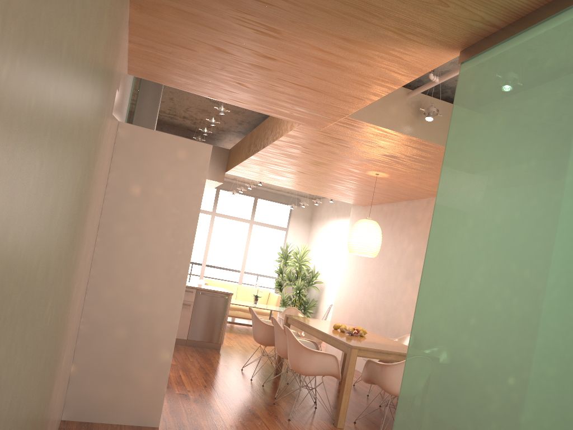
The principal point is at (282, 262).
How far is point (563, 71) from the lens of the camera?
178 cm

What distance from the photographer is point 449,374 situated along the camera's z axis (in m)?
2.06

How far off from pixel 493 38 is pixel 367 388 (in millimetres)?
5401

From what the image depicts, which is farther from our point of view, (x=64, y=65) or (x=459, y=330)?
(x=459, y=330)

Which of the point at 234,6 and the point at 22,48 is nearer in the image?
the point at 22,48

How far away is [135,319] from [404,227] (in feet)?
16.0

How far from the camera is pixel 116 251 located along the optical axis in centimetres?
374

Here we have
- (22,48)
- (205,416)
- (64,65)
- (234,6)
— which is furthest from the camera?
(205,416)

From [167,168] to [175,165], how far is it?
0.07 meters

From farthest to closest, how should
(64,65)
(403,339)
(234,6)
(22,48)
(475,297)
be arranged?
1. (403,339)
2. (234,6)
3. (475,297)
4. (64,65)
5. (22,48)

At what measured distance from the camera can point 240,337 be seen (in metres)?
9.24

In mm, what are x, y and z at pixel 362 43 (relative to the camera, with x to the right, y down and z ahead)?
(406, -1113, 2505)

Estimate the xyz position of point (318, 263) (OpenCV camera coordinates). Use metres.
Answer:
(0.90, 0.02, 12.37)

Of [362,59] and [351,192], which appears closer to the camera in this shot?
[362,59]

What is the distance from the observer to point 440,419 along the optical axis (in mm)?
2069

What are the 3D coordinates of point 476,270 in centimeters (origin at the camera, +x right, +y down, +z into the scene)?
(79, 3, 202)

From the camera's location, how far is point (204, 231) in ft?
41.2

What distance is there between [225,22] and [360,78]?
0.86 m

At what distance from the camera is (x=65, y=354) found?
9.25 feet

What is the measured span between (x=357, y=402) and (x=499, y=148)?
4.48 meters

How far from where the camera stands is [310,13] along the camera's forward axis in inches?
91.0

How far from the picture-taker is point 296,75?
3086mm

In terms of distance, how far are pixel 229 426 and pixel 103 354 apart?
1.25 metres
